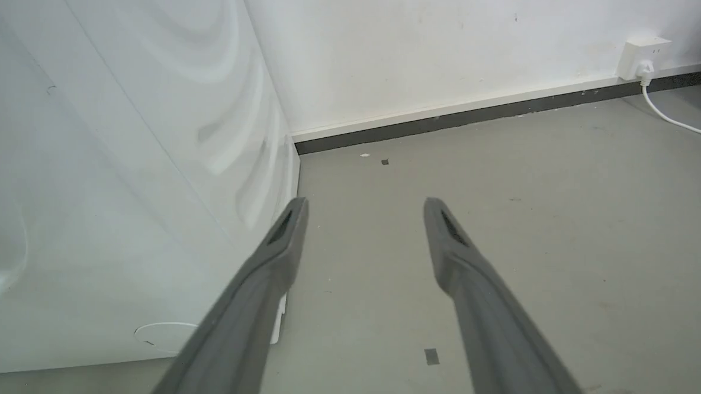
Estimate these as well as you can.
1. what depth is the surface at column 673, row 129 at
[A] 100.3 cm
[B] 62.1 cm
B
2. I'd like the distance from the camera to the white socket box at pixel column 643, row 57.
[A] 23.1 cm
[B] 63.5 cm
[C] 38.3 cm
B
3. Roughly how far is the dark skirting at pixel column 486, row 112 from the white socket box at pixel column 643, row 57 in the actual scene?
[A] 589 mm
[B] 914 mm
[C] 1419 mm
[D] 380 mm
D
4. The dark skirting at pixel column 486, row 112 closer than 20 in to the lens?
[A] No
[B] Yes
A
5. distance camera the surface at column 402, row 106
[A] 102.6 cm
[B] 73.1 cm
B
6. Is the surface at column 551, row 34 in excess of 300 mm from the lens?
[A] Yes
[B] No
A
